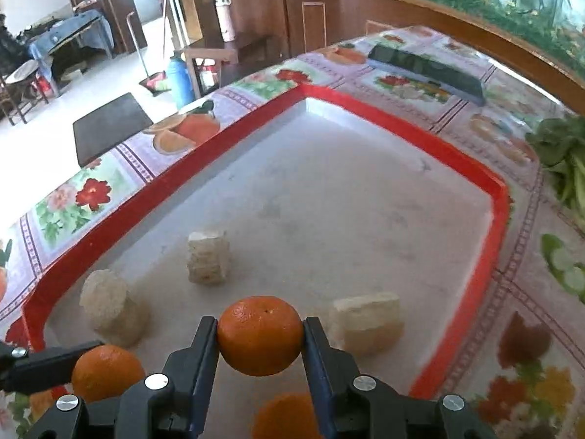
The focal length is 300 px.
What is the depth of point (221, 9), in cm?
102.5
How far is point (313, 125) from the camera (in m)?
0.251
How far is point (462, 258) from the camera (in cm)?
16.6
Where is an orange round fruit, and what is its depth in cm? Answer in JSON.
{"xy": [259, 331], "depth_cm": 10.3}
